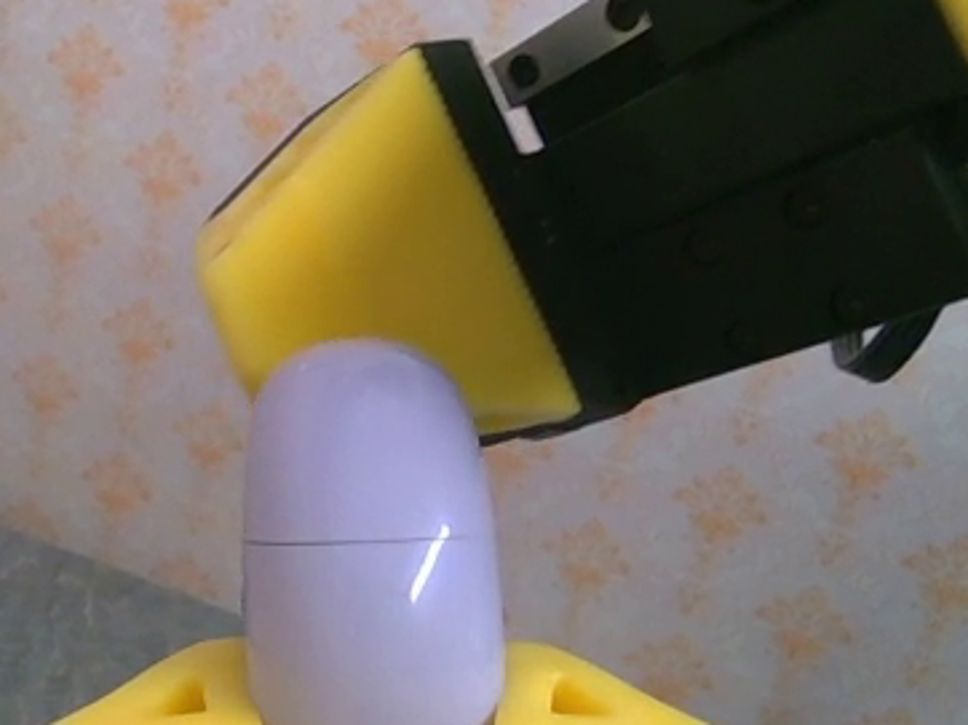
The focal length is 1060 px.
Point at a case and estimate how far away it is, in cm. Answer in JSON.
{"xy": [373, 667], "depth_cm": 7.2}
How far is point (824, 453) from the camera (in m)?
0.65
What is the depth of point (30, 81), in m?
0.76
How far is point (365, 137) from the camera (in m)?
0.13
